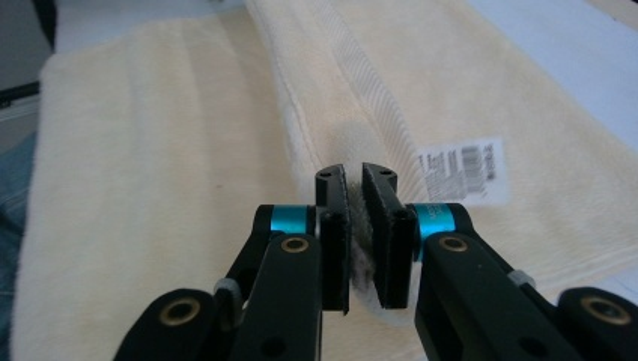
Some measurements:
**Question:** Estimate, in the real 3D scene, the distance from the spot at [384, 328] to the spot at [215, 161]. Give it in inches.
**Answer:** 6.1

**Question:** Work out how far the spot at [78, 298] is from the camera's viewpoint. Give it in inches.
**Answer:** 7.3

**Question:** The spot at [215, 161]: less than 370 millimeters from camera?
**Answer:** Yes

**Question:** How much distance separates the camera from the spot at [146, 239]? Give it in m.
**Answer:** 0.203

